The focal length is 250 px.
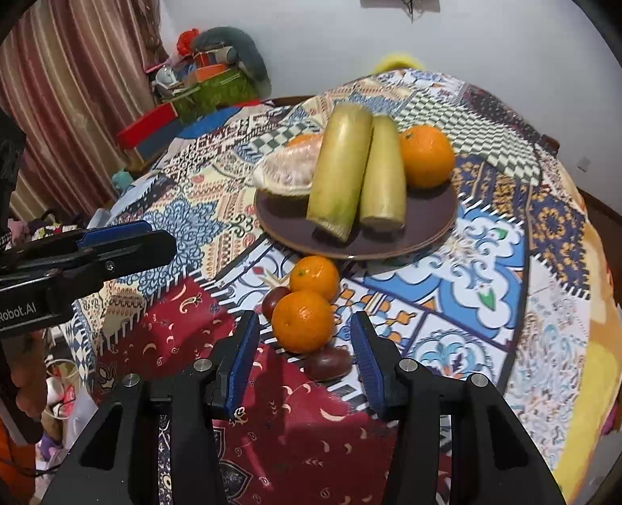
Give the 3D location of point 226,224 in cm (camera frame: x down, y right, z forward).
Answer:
(-2.7, -8.1, 22.9)

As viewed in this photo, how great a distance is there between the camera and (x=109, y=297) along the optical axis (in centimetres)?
20.1

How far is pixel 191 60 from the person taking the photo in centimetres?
117.0

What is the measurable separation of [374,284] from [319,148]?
12.4cm

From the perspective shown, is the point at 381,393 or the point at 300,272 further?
the point at 300,272

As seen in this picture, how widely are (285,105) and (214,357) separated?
39.66 inches

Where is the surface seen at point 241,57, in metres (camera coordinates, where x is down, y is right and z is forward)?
(-1.251, -0.426, 1.181)

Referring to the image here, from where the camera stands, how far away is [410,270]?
6.58 inches

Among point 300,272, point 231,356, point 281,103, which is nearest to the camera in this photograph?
point 231,356

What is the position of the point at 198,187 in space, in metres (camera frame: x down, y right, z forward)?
(-0.082, -0.140, 0.280)

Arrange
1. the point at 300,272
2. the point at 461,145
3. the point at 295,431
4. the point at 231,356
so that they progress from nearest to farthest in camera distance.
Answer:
the point at 231,356 < the point at 295,431 < the point at 300,272 < the point at 461,145

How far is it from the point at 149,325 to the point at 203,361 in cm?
13.3

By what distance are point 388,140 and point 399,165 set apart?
1.01 inches

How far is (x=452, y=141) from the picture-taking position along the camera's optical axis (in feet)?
0.984

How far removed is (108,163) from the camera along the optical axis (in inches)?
47.54

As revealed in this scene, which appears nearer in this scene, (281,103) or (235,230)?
(235,230)

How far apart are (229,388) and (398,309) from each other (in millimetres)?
116

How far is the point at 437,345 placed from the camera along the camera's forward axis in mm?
128

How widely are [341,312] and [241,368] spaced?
0.090 metres

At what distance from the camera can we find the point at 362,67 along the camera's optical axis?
1094 mm

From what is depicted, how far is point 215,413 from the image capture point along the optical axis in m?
0.060

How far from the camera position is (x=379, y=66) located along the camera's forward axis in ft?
3.428

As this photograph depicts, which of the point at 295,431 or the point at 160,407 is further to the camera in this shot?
the point at 295,431
